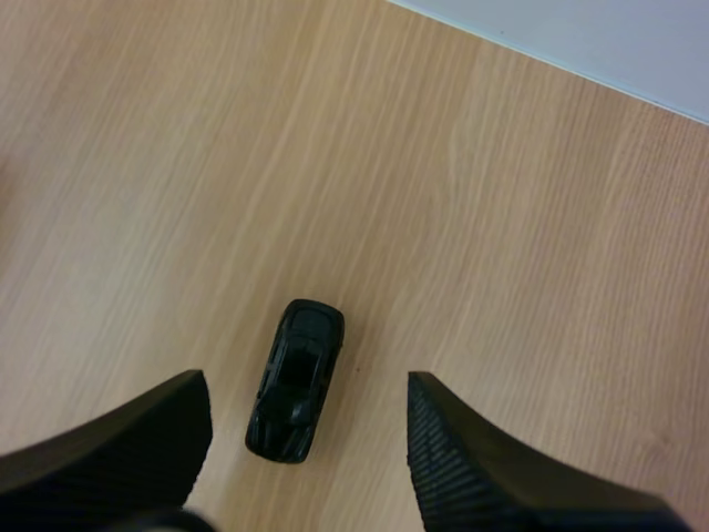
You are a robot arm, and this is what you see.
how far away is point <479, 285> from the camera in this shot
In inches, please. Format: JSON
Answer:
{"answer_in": 8.1}
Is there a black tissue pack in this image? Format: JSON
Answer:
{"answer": false}
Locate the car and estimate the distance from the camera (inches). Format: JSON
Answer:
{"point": [296, 380], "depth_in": 6.9}
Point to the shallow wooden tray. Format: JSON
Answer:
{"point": null}
